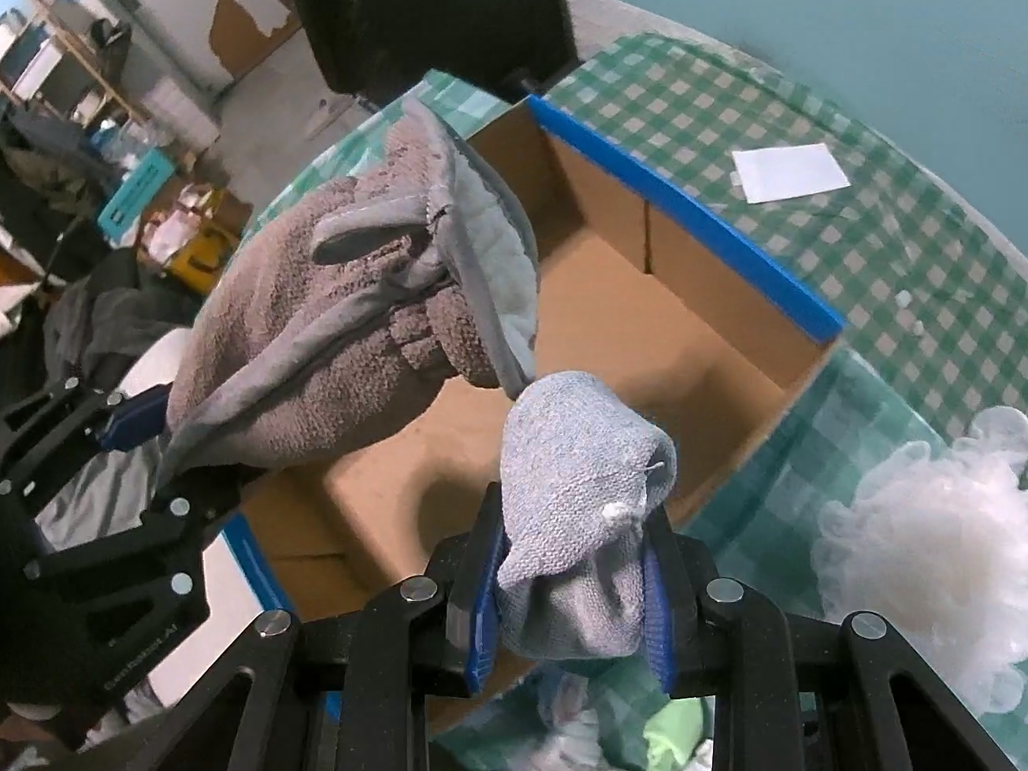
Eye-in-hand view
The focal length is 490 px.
1. Is a small cleared corner of the counter enough for the light grey knitted cloth at (584, 469) if it's enough for the white card at (773, 174)?
yes
2. Which side edge, right or left, could the white card at (773, 174) reach only after the longer sideways trip?
left
